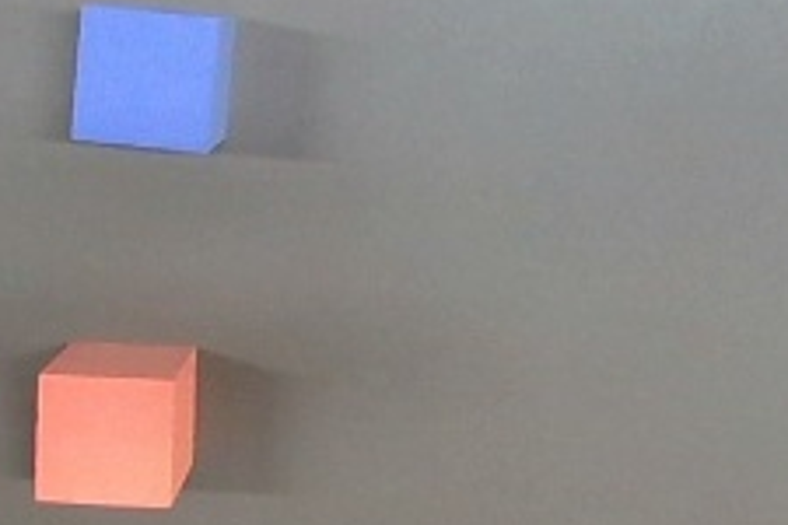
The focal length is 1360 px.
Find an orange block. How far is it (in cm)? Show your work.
Position in the image: (117, 404)
Edge pixels: (115, 344), (115, 505)
Span in the image = 505 - 344 = 161 px
Actual span ≈ 7.5 cm
Distance from the camera = focal length × actual span / span in the image = 1360 × 7.5 / 161 = 63.4 cm
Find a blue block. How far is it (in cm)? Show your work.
Position in the image: (148, 64)
Edge pixels: (79, 72), (229, 86)
Span in the image = √((229 - 79)² + (86 - 72)²) = 151 px
Actual span ≈ 6.6 cm
Distance from the camera = focal length × actual span / span in the image = 1360 × 6.6 / 151 = 59.4 cm
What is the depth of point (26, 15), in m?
0.652
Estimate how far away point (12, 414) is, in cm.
67.5
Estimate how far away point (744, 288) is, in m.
0.670
